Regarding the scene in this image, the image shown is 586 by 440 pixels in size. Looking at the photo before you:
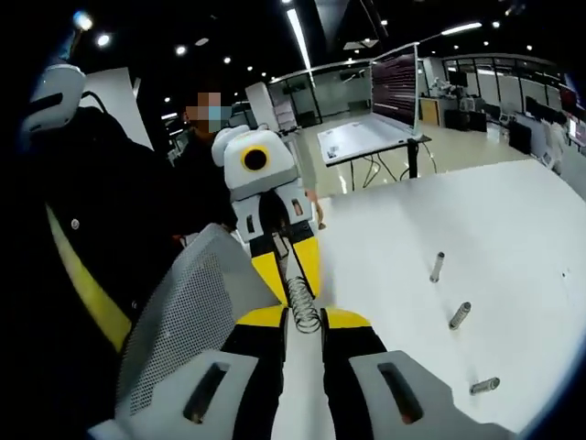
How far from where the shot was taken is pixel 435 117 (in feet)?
10.790

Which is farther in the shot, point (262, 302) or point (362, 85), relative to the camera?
point (362, 85)

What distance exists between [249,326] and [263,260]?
96 millimetres

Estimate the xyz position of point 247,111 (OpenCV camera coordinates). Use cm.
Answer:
(-156.7, -332.7, 487.9)

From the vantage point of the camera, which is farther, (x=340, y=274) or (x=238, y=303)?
(x=340, y=274)

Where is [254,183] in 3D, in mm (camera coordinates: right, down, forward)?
(-48, -42, 193)

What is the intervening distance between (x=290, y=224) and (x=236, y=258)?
0.531ft

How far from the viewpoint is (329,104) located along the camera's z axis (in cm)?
476.8

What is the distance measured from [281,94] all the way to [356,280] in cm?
589.4

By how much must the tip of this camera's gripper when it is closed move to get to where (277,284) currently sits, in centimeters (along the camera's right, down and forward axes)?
(-2.4, -0.9, 3.9)

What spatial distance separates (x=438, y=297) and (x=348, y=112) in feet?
18.709

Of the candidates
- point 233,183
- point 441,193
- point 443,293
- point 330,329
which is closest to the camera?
point 330,329

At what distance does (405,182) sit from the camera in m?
0.508

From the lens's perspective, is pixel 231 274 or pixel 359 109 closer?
pixel 231 274

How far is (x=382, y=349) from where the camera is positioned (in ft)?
0.201

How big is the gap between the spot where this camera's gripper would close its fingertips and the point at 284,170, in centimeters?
13.8

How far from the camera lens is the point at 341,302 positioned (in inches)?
11.28

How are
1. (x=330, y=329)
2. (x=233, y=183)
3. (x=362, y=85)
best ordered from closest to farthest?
1. (x=330, y=329)
2. (x=233, y=183)
3. (x=362, y=85)

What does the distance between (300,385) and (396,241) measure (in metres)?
0.305

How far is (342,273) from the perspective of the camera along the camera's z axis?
1.099 feet

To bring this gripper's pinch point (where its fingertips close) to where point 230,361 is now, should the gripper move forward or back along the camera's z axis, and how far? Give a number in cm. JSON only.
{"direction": "back", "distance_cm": 7.2}

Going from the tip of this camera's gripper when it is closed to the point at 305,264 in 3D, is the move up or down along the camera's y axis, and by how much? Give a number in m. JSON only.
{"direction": "up", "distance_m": 0.025}

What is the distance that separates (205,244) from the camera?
0.272 metres

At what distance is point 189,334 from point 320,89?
5.921m

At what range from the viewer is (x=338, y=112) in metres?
4.849

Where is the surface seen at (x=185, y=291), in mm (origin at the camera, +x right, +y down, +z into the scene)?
(-158, 92, 220)

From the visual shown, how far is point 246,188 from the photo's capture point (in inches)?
7.63
